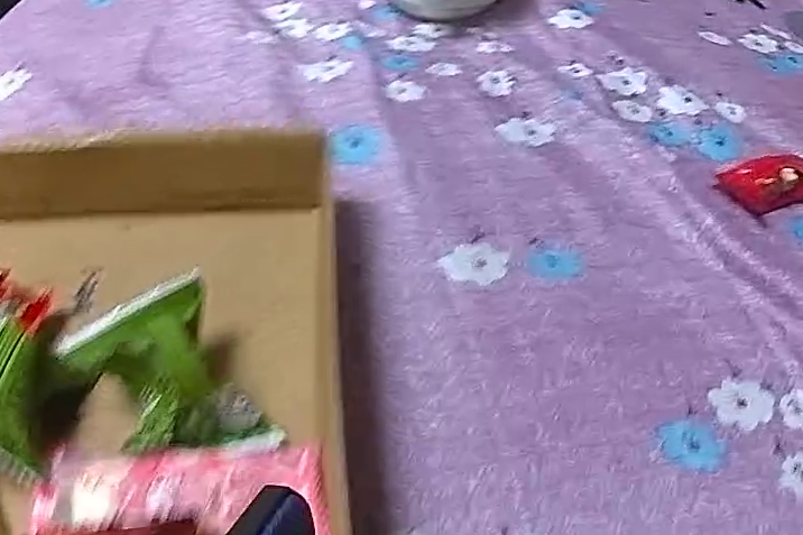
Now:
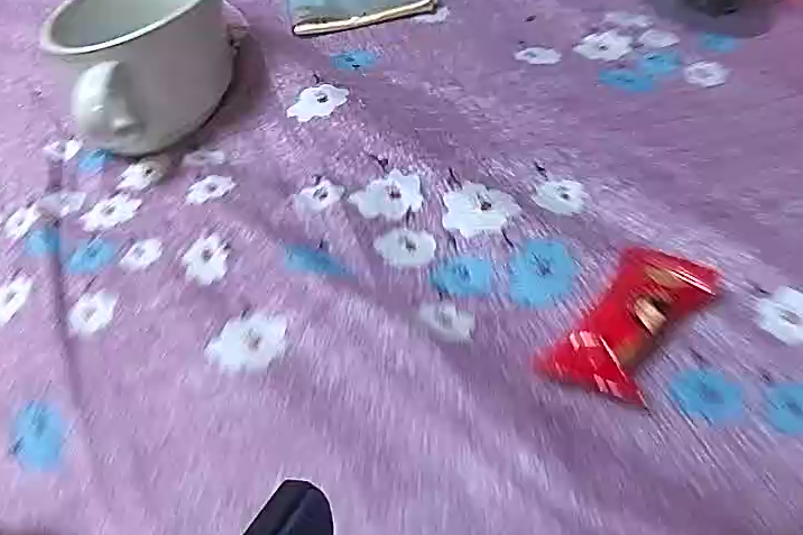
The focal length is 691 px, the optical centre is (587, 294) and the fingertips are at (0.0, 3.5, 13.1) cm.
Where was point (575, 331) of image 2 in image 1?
[744, 167]
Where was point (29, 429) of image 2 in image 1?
[344, 141]
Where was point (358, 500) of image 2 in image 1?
[597, 222]
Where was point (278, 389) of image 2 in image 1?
[548, 158]
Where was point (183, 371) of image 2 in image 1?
[478, 135]
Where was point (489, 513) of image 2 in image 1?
[679, 246]
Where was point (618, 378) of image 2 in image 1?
[766, 197]
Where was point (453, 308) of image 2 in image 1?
[663, 148]
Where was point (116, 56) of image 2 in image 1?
out of view
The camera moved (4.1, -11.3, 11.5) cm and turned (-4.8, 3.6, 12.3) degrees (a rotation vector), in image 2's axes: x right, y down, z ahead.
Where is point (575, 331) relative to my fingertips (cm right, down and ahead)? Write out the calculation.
Match in image 1: (744, 167)
Lens distortion: small
Corrected for the turn = (744, 167) rotated by (4.8, -3.6, -12.3) degrees = (665, 82)
Shift in y = 82 - 331 = -249 px
Pixels from centre = 82 - 294 = -212 px
Depth = (focal length × move down - pixels from centre × move ahead) / shift = (691 × (-11.3) - (-212) × 11.5) / (-249) = (-7808.3 - (-2438)) / (-249) = -5370.3 / (-249) = 21.6 cm
Right of the camera = (x - centre x) × depth / focal length = (575 - 587) × 21.6 / 691 = -0.4 cm
Down from the camera = (y - centre y) × depth / focal length = (331 - 294) × 21.6 / 691 = 1.2 cm
Offset = (right, down, depth) - fingertips = (-0.4, 1.2, 21.6) - (0.0, 3.5, 13.1) = (-0.4, -2.3, 8.5) cm
If I closed now, would that point be between the fingertips? no
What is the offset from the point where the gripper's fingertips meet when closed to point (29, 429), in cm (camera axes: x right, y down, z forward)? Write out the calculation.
Match in image 1: (344, 141)
Lens distortion: too large to triangulate
Depth ≈ 17.1 cm
Right of the camera ≈ -18.6 cm
Down from the camera ≈ 4.5 cm
Offset = (right, down, depth) - fingertips = (-18.6, 4.5, 17.1) - (0.0, 3.5, 13.1) = (-18.6, 1.0, 4.0) cm
If I closed now, would that point be between the fingertips? no
